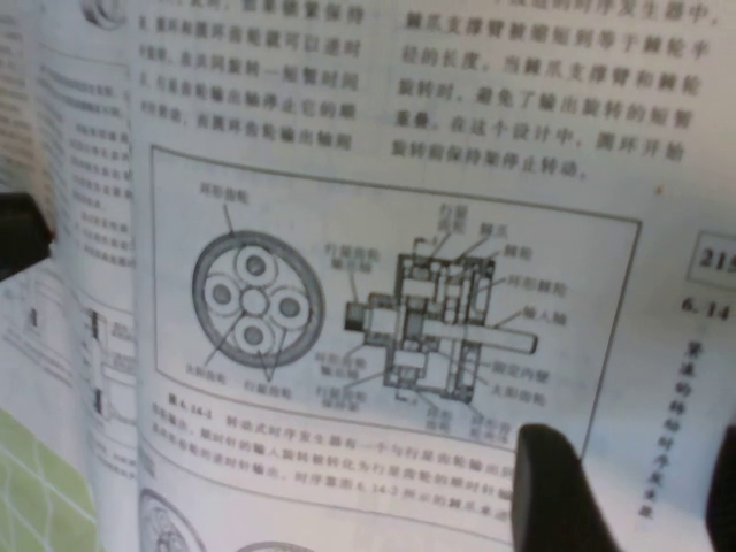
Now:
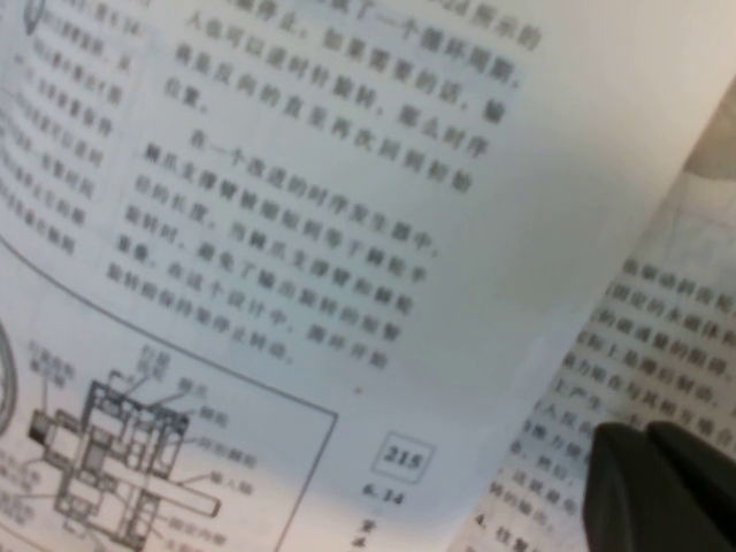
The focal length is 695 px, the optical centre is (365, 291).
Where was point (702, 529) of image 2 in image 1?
on the gripper
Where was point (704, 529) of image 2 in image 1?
on the gripper
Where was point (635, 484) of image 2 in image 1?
on the gripper
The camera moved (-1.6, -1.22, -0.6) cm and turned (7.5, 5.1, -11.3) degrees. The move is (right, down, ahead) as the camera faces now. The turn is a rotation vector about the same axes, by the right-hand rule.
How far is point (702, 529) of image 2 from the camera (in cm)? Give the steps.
In image 1: it moves with the camera, so can't triangulate
Estimated depth ≈ 8.6 cm
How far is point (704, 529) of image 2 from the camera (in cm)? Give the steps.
In image 1: it moves with the camera, so can't triangulate
Estimated depth ≈ 8.6 cm
